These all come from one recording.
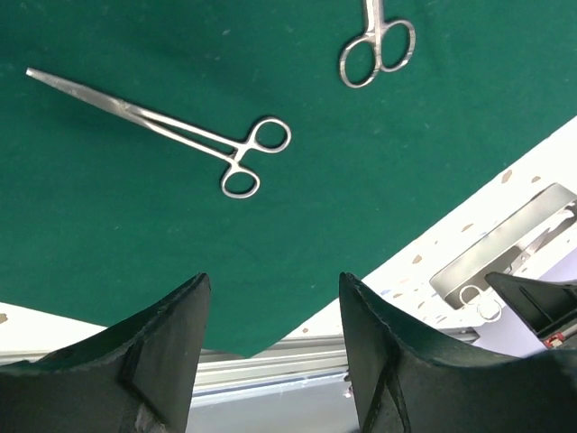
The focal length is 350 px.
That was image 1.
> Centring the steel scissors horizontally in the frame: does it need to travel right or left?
left
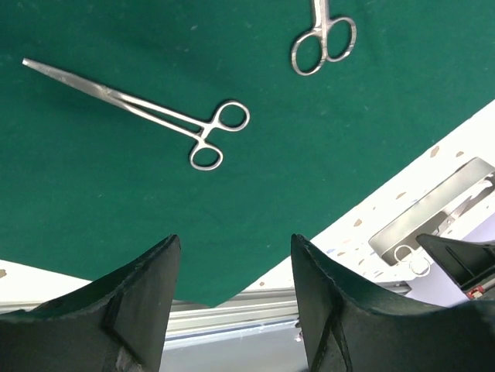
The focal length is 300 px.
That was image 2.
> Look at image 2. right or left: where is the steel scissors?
right
